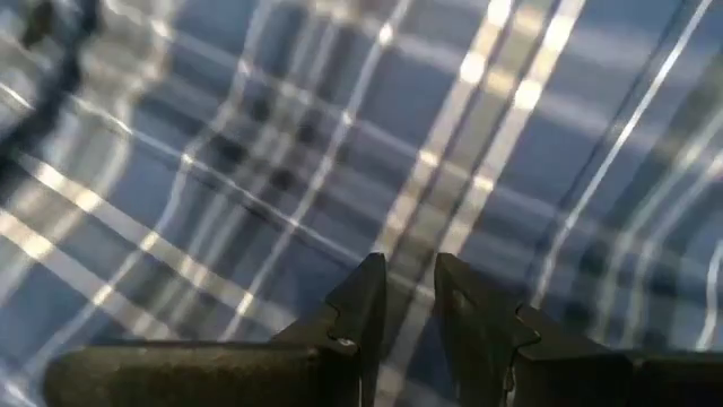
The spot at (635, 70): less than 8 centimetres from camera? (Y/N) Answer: N.
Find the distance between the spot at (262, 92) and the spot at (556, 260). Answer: ~11.3 centimetres.
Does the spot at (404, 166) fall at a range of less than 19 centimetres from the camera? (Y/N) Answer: Y.
